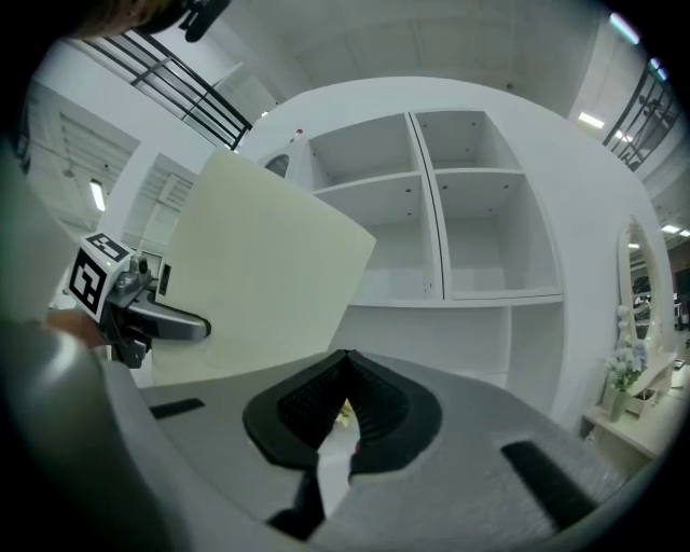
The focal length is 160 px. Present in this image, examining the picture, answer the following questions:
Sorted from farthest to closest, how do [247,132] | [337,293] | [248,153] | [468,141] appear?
[247,132], [248,153], [468,141], [337,293]

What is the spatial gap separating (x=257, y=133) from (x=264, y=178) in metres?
2.349

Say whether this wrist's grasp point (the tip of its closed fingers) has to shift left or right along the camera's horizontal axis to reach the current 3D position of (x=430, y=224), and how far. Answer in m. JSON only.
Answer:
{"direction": "right", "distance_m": 0.194}

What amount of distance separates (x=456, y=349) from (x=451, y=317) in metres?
0.112

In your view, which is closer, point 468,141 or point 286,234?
point 286,234

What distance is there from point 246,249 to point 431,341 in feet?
1.898

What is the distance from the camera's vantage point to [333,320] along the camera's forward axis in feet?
0.723

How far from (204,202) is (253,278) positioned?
0.330ft

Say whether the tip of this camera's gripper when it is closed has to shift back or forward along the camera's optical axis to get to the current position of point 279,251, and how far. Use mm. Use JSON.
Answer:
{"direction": "forward", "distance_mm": 69}

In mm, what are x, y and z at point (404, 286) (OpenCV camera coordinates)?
(205, 52, 546)

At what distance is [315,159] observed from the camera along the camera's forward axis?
2.047 ft

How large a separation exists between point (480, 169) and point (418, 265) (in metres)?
0.347

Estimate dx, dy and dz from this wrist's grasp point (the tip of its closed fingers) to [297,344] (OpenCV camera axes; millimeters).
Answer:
(-57, 44, 94)

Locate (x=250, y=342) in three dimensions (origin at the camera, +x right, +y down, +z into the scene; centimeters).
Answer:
(-11.6, 8.7, 17.4)

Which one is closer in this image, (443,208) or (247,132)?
(443,208)

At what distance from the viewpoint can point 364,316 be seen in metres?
0.593

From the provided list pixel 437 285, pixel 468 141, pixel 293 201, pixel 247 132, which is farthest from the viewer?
pixel 247 132

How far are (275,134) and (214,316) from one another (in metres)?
1.883

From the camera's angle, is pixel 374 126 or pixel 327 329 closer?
pixel 327 329

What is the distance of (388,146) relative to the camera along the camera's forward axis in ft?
1.871

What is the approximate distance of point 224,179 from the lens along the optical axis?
0.138m

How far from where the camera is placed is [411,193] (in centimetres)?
43.2

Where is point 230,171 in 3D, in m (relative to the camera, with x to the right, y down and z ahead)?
(-0.126, -0.108, 0.139)

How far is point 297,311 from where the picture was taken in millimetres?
195

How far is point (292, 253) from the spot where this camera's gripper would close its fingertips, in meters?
0.118

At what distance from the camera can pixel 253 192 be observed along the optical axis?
155 millimetres

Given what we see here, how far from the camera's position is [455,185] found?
1.207 feet
